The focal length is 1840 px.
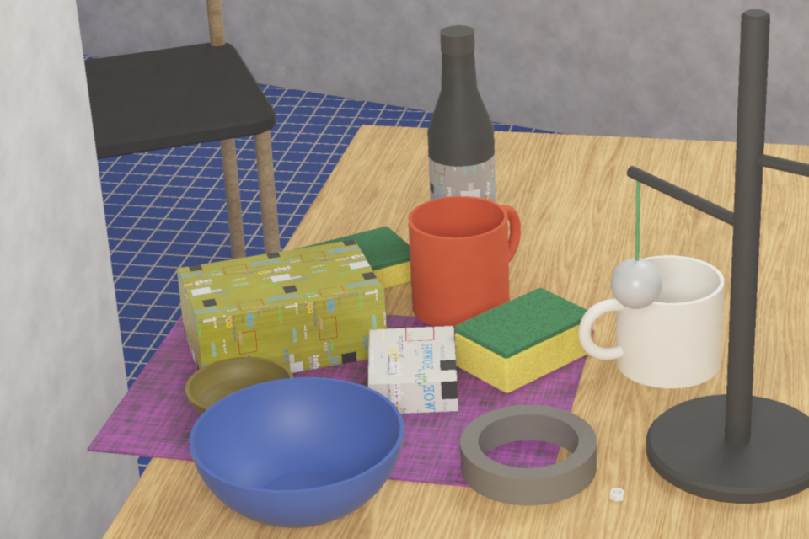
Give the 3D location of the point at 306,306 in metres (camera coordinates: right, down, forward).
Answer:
(-0.081, 0.031, 1.519)

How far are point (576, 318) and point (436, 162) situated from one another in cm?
21.3

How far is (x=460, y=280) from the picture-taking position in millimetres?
1575

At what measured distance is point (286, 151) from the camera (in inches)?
164.30

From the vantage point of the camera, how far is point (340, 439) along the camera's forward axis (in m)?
1.41

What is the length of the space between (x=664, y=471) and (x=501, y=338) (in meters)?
0.20

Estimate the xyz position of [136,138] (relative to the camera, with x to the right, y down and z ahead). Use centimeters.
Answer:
(-45.1, -22.1, 309.5)

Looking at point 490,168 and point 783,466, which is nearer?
point 783,466

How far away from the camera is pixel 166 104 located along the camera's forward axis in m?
3.22

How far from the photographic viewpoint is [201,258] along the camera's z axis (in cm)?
370.8

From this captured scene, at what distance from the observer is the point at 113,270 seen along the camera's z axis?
3676mm

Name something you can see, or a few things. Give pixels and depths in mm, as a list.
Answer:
- bowl [297,450]: 1415 mm
- ball [636,283]: 1411 mm

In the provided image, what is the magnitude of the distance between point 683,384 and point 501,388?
14.8 cm

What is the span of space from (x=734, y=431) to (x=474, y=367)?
0.23m

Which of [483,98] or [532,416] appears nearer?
[532,416]

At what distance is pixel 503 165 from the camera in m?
1.91

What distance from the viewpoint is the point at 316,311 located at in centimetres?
152.3

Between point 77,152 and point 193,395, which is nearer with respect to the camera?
point 193,395
